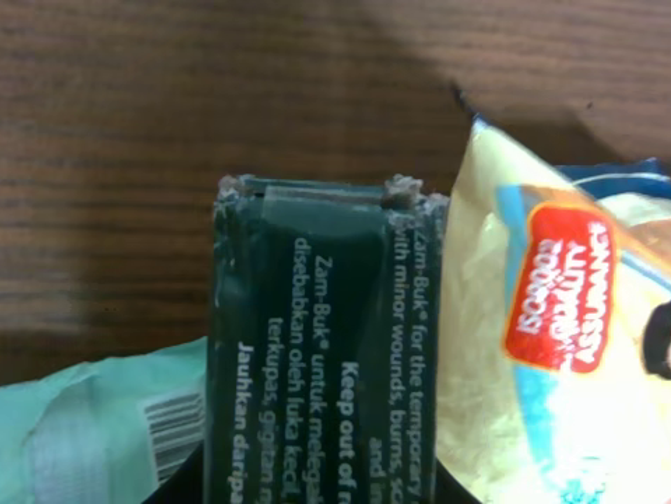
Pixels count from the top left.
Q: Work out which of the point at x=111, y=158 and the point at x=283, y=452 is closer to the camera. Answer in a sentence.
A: That would be the point at x=283, y=452.
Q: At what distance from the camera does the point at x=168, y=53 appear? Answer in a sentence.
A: It's 0.118 metres away.
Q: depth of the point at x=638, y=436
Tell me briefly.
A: 0.100 metres.
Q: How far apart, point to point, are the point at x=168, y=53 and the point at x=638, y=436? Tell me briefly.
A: About 0.144 metres, straight-line.
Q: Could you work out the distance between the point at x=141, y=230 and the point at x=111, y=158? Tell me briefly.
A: About 0.020 metres.
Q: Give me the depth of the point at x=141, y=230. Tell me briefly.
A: Somewhere near 0.117 metres.
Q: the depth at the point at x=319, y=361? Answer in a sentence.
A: The camera is 0.063 metres from the point at x=319, y=361.
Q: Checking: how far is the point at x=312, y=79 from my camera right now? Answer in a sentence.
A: It's about 0.131 metres away.
